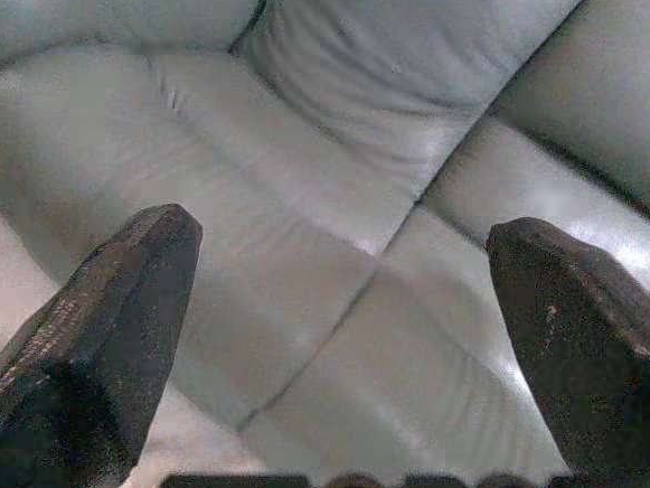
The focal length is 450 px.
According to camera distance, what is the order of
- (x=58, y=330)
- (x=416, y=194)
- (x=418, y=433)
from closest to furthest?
(x=58, y=330) < (x=418, y=433) < (x=416, y=194)

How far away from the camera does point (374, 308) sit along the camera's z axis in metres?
0.630

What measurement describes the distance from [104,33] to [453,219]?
0.702 m

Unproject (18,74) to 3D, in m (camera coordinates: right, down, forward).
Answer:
(-0.404, -0.223, 0.584)

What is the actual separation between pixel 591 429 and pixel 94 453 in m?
0.074

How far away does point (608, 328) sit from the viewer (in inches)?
2.61

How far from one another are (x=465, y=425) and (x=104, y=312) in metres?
0.593

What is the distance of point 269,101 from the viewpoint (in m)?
0.877

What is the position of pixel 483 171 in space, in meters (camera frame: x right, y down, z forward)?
(0.320, -0.146, 0.918)

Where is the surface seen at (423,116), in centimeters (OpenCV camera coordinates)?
(19.7, -25.7, 91.2)

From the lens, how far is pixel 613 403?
0.066 meters

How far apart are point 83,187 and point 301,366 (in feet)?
1.151

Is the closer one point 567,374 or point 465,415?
point 567,374

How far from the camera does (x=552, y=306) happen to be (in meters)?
0.080

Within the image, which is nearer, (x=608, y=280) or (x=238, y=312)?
(x=608, y=280)

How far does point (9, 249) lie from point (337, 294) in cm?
67.9

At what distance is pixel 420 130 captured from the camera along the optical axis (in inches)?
36.08

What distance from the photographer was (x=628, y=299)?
0.222 feet

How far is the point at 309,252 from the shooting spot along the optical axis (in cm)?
63.5

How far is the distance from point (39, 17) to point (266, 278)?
0.458 m

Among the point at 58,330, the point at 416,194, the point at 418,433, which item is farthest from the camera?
the point at 416,194

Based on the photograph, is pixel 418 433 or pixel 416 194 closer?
pixel 418 433

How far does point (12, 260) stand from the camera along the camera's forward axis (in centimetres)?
85.6
